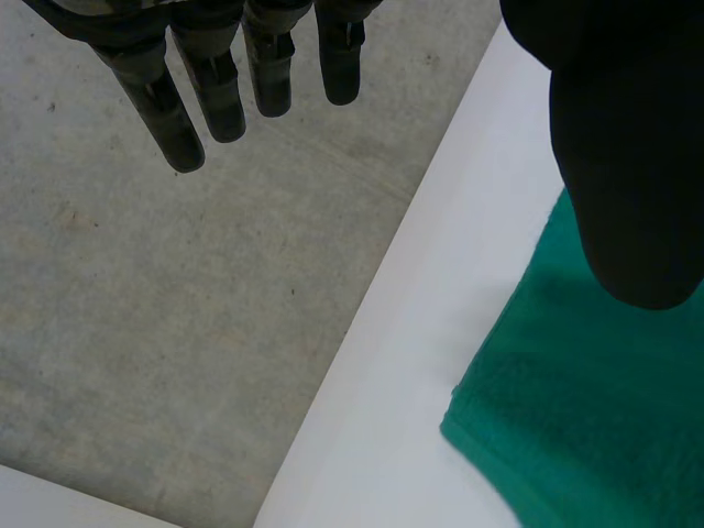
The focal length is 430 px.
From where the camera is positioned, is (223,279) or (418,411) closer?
(418,411)

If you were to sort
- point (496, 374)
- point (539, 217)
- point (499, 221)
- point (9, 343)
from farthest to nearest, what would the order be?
point (9, 343), point (499, 221), point (539, 217), point (496, 374)

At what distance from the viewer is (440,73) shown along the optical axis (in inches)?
26.69

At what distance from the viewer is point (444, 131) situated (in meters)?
0.680

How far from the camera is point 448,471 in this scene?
267 mm

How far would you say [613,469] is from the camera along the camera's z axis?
0.579 ft

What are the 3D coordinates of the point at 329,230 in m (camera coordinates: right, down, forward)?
(-0.035, -0.055, 0.641)

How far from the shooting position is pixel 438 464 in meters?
0.280

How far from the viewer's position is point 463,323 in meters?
0.334

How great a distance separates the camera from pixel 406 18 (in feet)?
2.177

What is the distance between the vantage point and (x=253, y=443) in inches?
24.44

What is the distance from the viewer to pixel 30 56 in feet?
1.794

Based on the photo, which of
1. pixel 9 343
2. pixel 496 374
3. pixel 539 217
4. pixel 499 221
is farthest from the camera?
pixel 9 343

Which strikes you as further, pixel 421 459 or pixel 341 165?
pixel 341 165

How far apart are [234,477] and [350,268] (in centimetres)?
34.4

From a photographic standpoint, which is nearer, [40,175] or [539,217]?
[539,217]

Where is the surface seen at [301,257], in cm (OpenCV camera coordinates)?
(-7.5, -1.4, 63.2)

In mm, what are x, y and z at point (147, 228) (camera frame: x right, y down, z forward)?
(-278, -54, 583)

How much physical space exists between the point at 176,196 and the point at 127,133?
0.103m

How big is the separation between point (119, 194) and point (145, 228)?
0.183 ft

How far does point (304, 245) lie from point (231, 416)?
26.5 cm

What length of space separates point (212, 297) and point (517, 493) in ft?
1.595

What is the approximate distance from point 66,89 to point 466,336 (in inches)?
23.14
